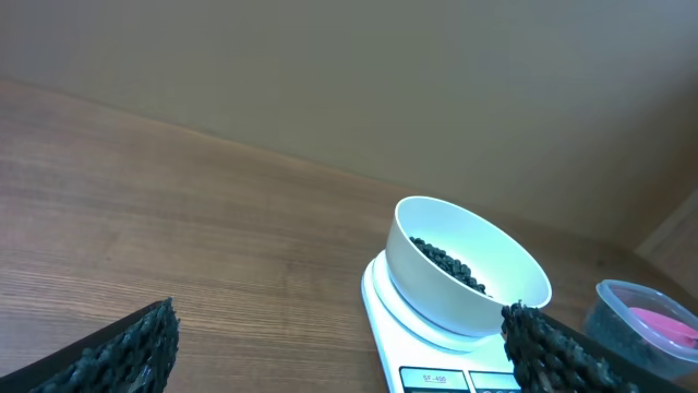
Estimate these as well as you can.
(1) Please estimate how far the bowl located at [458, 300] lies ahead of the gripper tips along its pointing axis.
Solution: 15.2 cm
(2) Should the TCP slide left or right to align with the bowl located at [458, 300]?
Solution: right
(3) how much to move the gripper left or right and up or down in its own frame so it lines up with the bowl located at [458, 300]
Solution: 8.9 cm to the right; 13.1 cm down
